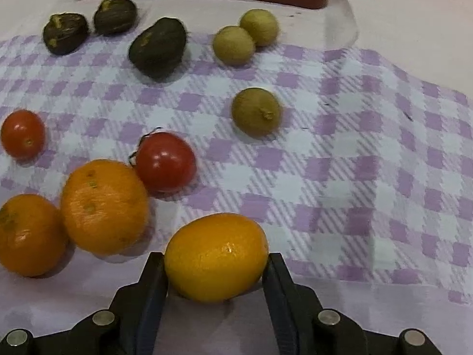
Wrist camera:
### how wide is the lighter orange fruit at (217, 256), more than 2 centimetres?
Yep

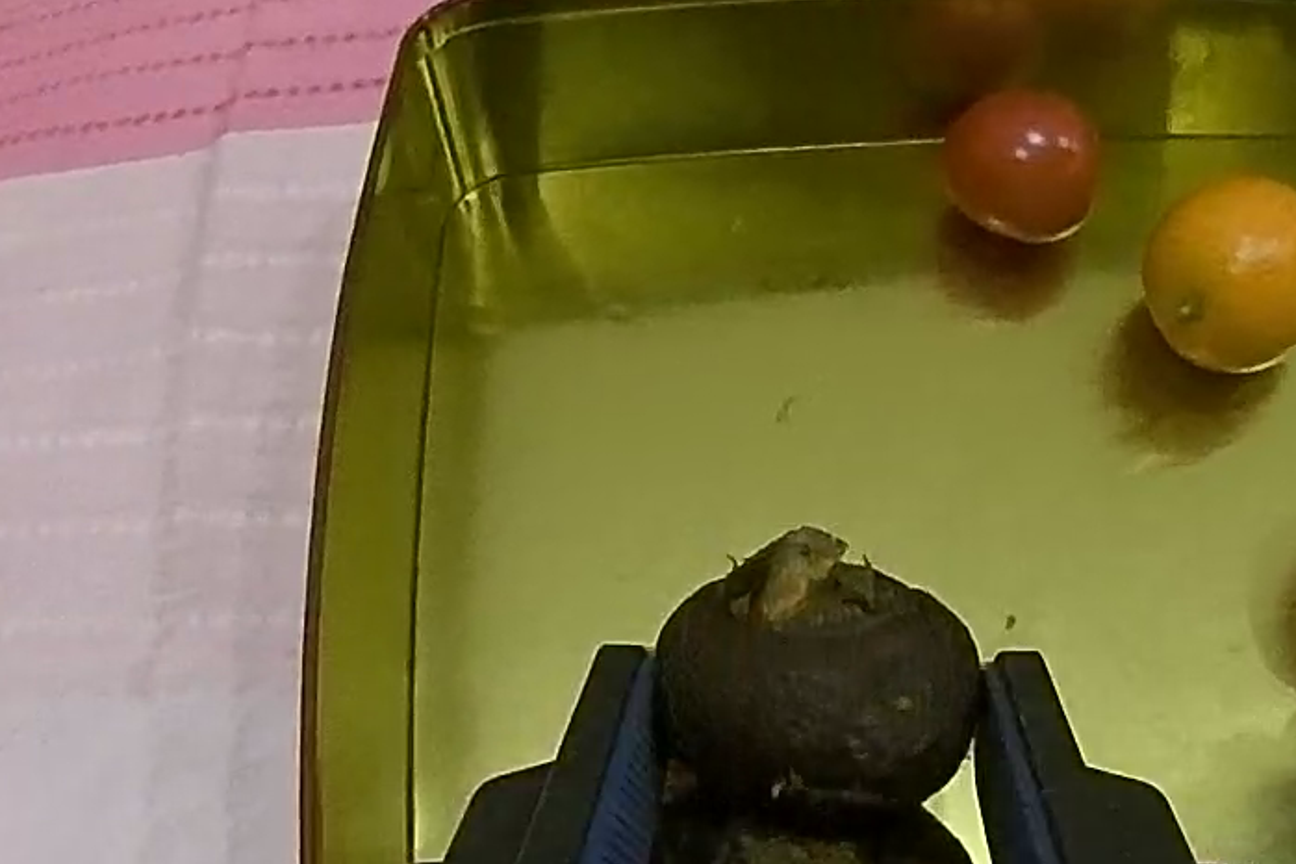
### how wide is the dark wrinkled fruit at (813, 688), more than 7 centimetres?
Nope

